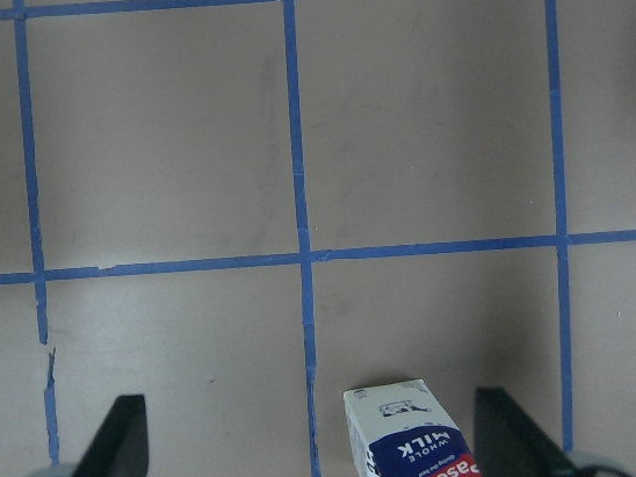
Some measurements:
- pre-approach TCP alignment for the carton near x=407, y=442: right 8.7 cm, down 12.8 cm
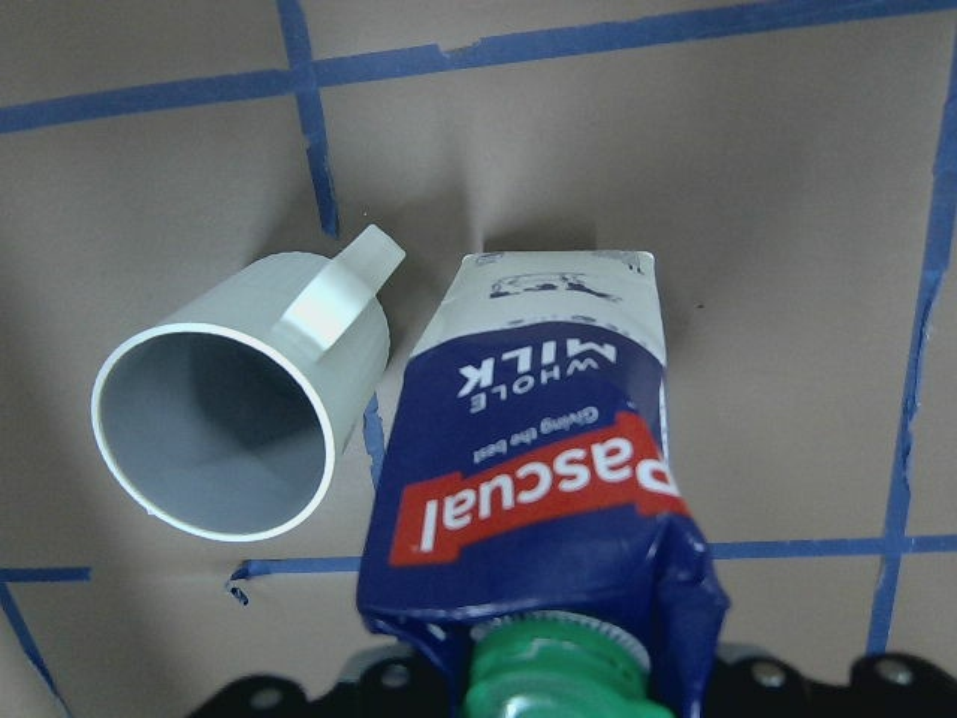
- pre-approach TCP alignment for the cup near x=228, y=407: left 11.7 cm, up 2.7 cm
